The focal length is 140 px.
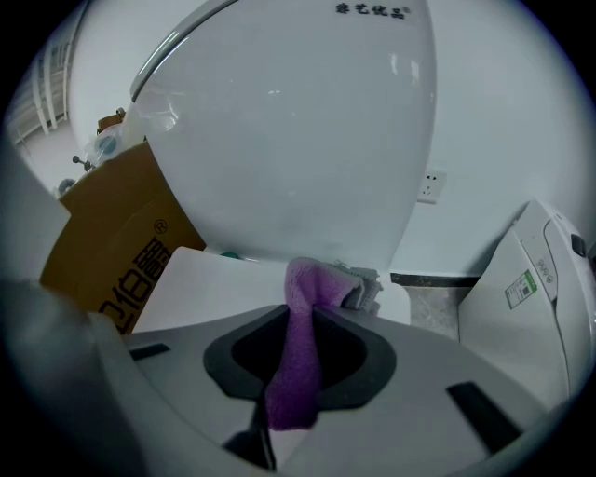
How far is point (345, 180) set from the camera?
0.370 ft

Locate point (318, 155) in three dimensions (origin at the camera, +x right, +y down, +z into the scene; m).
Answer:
(0.015, -0.067, 0.104)

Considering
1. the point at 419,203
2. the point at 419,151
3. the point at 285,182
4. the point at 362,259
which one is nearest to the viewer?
the point at 419,151

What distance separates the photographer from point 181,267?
0.181m

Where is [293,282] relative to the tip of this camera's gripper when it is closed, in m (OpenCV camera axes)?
(0.002, -0.017, 0.001)

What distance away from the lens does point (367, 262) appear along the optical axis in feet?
0.563

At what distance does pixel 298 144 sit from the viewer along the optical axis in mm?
101

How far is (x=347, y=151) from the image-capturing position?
0.314ft

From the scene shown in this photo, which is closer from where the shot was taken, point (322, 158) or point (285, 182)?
point (322, 158)

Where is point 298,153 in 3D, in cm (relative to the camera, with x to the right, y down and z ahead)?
(-0.1, -7.0, 10.6)

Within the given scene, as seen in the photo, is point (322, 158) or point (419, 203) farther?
point (419, 203)

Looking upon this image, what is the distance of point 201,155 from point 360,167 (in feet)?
0.536

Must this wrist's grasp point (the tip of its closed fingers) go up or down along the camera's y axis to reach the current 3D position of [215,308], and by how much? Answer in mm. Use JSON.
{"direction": "down", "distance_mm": 28}

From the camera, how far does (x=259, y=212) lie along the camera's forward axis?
0.164 m

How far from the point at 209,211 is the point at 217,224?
24 mm

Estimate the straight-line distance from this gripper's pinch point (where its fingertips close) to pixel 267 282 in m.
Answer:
0.050

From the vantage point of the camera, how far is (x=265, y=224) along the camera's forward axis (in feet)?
0.568

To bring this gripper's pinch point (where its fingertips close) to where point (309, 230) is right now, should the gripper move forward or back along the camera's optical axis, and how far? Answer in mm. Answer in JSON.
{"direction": "forward", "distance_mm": 56}

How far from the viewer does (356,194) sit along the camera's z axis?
119mm

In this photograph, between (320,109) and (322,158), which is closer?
(320,109)

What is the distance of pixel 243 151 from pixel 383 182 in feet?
0.419

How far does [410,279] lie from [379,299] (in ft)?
1.734

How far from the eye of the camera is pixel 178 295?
0.152 m

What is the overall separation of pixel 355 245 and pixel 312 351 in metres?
0.118

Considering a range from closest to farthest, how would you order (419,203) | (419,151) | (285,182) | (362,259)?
(419,151)
(285,182)
(362,259)
(419,203)

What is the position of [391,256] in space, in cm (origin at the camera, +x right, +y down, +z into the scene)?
(11.4, 2.4, 15.6)

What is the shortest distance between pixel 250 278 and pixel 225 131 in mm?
153
